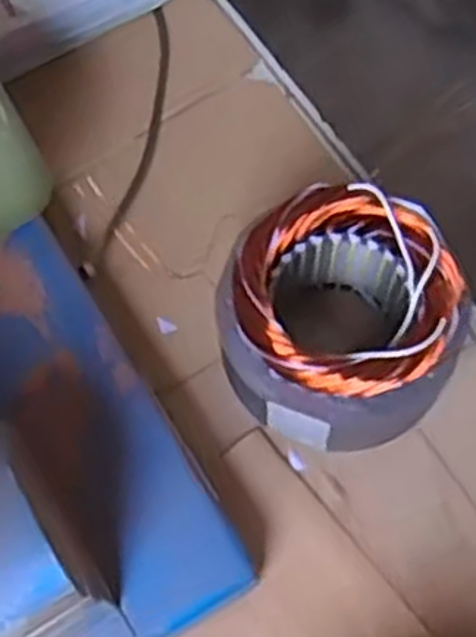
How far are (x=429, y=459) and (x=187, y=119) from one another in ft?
1.02

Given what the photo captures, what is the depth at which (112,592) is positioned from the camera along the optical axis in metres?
0.59

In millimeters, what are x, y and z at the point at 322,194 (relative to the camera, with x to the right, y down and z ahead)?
(50, -75, 587)

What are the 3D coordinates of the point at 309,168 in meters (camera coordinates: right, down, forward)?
(0.053, -0.116, 0.746)

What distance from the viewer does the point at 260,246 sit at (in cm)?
57.4

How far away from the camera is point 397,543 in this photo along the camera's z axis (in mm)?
652

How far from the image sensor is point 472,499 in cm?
66.6

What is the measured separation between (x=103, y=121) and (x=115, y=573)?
14.18 inches

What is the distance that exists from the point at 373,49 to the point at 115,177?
97.1 centimetres

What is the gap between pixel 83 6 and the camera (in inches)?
28.73

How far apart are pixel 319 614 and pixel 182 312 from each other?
226mm

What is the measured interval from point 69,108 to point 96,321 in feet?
0.70

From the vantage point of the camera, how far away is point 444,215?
1.51 metres

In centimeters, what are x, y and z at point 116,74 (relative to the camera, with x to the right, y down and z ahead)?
(-10.0, -20.3, 77.9)

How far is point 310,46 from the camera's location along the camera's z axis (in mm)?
1597

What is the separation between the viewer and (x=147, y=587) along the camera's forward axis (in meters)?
0.59

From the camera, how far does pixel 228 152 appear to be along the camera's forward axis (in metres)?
0.74
